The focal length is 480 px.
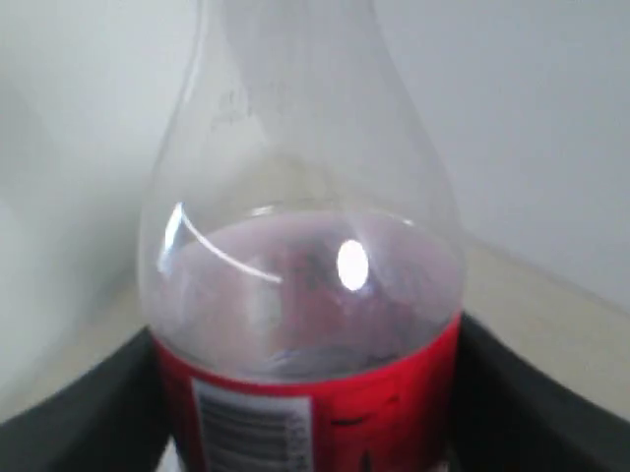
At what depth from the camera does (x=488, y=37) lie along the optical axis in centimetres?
41.5

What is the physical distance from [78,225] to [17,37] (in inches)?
9.39

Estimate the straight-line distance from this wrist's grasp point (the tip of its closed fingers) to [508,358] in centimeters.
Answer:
4.9

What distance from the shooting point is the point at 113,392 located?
0.375ft

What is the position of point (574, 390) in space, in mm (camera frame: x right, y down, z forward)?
(50, 34, 94)

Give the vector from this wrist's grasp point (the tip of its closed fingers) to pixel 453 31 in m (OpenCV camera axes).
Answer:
(0.125, -0.196, 0.316)

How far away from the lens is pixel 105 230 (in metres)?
0.673

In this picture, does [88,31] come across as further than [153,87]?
No

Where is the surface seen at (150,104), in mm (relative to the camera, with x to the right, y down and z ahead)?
(-222, -151, 663)

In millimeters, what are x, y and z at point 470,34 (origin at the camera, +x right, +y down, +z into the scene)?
(136, -158, 425)

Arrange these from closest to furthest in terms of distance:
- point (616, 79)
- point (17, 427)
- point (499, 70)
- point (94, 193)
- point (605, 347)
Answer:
point (17, 427)
point (616, 79)
point (499, 70)
point (605, 347)
point (94, 193)

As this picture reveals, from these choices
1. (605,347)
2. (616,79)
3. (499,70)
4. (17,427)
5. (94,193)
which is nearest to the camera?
(17,427)

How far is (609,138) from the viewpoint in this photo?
15.70 inches

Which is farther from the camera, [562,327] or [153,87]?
[153,87]

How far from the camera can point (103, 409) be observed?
11.1 cm

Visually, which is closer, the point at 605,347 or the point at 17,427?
the point at 17,427

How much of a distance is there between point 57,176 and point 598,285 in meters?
0.622

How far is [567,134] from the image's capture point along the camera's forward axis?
425 millimetres

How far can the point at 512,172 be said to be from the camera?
1.656 ft

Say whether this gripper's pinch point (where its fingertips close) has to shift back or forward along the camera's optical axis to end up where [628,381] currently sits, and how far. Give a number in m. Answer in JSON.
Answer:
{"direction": "back", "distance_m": 0.036}

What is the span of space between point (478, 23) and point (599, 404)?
390 millimetres

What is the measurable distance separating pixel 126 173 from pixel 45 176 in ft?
0.395

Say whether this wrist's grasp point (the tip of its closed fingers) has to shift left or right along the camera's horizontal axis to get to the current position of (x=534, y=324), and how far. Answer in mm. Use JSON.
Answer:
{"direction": "right", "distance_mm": 49}

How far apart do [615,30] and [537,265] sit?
0.314 metres

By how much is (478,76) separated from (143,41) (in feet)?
1.345

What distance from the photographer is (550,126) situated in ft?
1.419

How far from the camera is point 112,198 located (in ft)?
2.179
